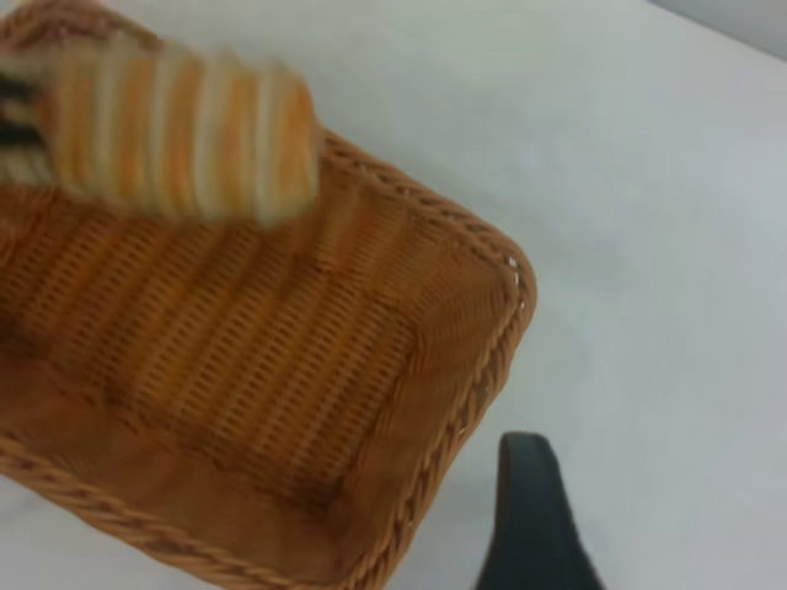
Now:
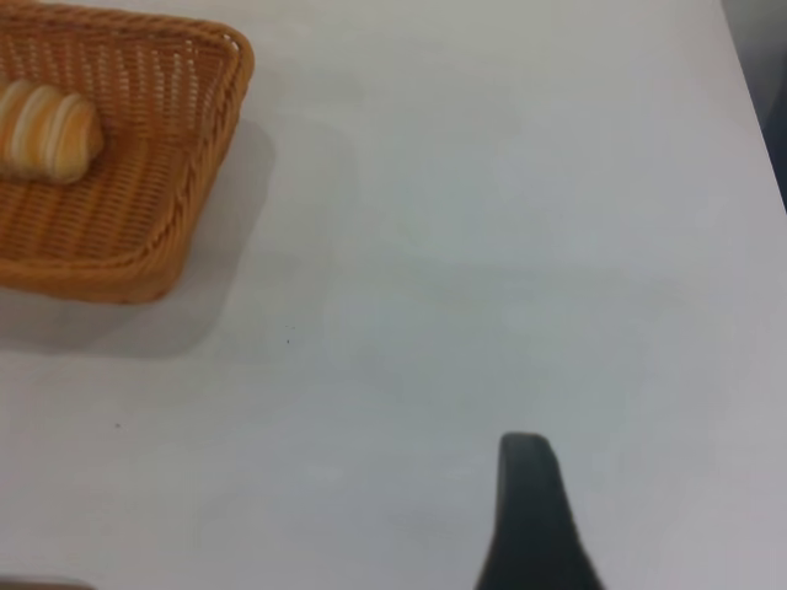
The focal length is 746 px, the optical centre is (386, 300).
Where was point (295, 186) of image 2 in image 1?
[509, 399]
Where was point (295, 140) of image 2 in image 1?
[525, 331]
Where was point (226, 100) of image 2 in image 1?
[489, 365]
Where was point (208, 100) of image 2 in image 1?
[452, 293]
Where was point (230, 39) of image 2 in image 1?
[514, 267]
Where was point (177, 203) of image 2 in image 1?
[396, 522]
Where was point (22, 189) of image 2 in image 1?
[208, 318]
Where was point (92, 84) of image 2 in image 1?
[324, 218]
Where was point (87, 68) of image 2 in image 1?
[325, 203]
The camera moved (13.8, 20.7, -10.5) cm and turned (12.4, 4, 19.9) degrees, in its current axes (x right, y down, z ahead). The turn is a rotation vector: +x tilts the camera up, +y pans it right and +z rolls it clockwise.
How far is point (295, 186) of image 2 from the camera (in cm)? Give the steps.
In image 1: (509, 399)
Lens distortion: small
With the camera's turn undone = (509, 399) rotated by (-12.4, -4, -19.9) degrees = (517, 524)
Parallax in y = 524 - 186 = 338 px
Pixels from centre = 524 - 300 = 224 px
Depth = (focal length · move down - pixels from centre · move ahead) / parallax = (746 · 20.7 - 224 · (-10.5)) / 338 = (15442.2 - (-2352)) / 338 = 17794.2 / 338 = 52.6 cm
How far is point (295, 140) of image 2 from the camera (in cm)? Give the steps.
In image 1: (525, 331)
Lens distortion: small
With the camera's turn undone = (525, 331) rotated by (-12.4, -4, -19.9) degrees = (506, 450)
Parallax in y = 450 - 140 = 310 px
Pixels from centre = 450 - 300 = 150 px
Depth = (focal length · move down - pixels from centre · move ahead) / parallax = (746 · 20.7 - 150 · (-10.5)) / 310 = (15442.2 - (-1575)) / 310 = 17017.2 / 310 = 54.9 cm
